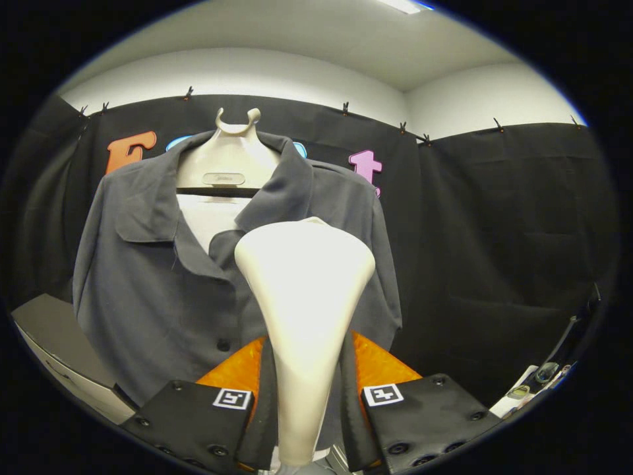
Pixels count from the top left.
Operator: If you stretched a string from the dark grey short-sleeved shirt at pixel (157, 278) straight to the cream steamer at pixel (306, 290), how long would it be? No need to be exact.
Robot: 177 millimetres
Operator: Between the surface at (207, 348) and the surface at (216, 270), how far is it? No need to be exact.
Robot: 110 millimetres
Operator: In this picture, how far from the camera is the cream steamer at pixel (306, 290)? No need to be exact.
Robot: 132 millimetres
Operator: For this image, is the dark grey short-sleeved shirt at pixel (157, 278) less than 100 millimetres away from the camera?
Robot: no
Operator: I want to know how far the surface at (207, 348) is from the camera. No need to be exact.
Robot: 194 millimetres
Operator: I need to know which is nearer the camera, the surface at (216, 270) or the surface at (413, 342).
Robot: the surface at (216, 270)
